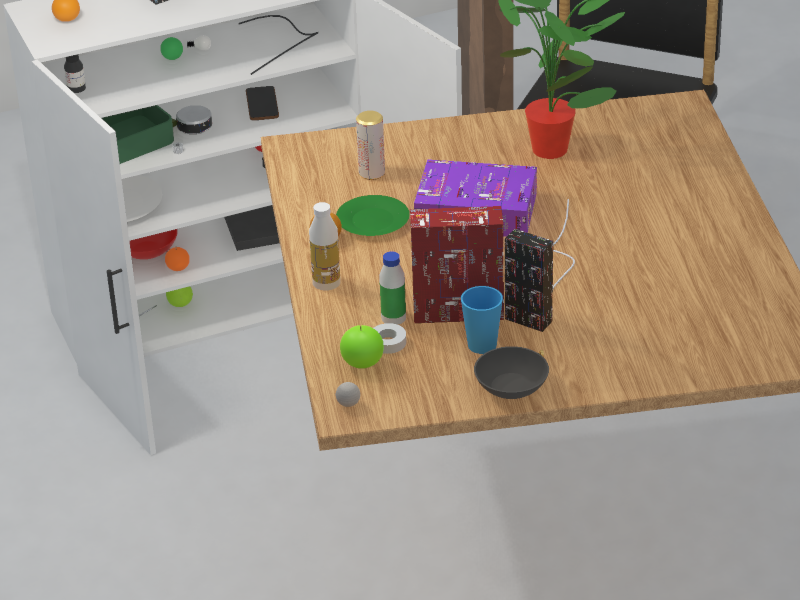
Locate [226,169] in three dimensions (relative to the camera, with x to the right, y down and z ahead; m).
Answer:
(-0.429, -0.323, 5.374)

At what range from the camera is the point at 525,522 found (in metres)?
4.821

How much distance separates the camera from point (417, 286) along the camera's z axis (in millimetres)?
3897

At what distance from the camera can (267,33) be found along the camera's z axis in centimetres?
521.4

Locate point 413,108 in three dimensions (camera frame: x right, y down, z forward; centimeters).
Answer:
(3.1, -44.1, 501.0)

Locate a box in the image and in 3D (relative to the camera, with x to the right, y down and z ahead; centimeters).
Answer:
(454, 258), at (9.7, -7.4, 386.3)

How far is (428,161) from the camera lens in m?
4.271

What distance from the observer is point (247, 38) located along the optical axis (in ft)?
17.050

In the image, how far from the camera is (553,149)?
4365 mm

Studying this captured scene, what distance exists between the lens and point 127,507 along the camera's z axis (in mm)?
4904

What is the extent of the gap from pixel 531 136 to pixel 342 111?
971 millimetres

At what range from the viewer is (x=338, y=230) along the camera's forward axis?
4.143 metres

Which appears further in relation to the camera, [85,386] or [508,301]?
[85,386]

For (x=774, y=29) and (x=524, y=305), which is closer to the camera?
(x=524, y=305)

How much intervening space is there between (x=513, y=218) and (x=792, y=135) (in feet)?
7.121

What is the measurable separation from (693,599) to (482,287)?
110.8cm

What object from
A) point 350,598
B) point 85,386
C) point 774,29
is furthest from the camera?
point 774,29

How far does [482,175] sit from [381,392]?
62.6 centimetres
